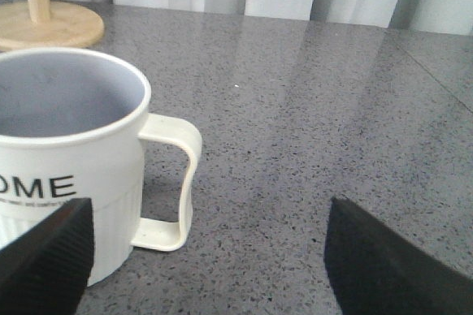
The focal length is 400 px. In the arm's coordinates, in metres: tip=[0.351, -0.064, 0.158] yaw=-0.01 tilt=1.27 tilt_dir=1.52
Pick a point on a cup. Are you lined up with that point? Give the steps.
Cup: pixel (50, 156)
Spot straight below the gripper: below the picture
Gap right in the picture ≈ -0.061 m
Gap up in the picture ≈ 0.038 m
Picture right, in the arm's axes = (cos(yaw), sin(yaw)) = (cos(-0.01), sin(-0.01)) = (1.000, -0.010)
Picture up, in the arm's axes = (-sin(yaw), cos(yaw)) = (0.010, 1.000)
Move = gap right * picture right + gap up * picture up = -0.061 * (1.000, -0.010) + 0.038 * (0.010, 1.000) = (-0.061, 0.039) m
New position = tip + move = (0.351, -0.064) + (-0.061, 0.039) = (0.290, -0.025) m
Length of the move = sqrt((-0.061)^2 + 0.039^2) = 0.072 m
Lined up (within 0.02 m)? 0.072 >= 0.02, so no
